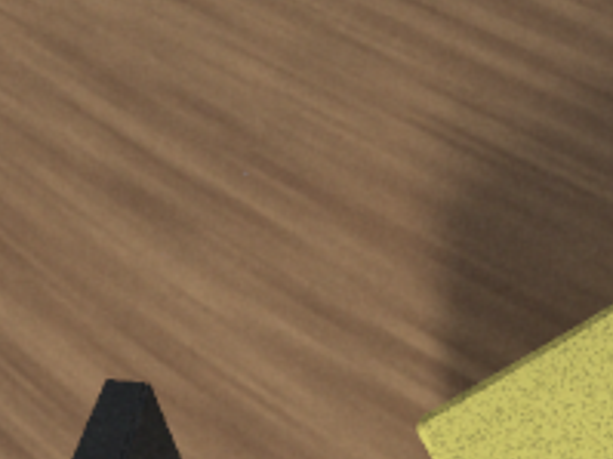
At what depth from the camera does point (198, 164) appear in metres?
0.26

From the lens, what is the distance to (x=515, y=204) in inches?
9.18

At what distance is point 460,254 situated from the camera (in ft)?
0.77

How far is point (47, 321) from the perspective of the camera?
10.24 inches

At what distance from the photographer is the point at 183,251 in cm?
25.6

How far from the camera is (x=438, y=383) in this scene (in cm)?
22.4
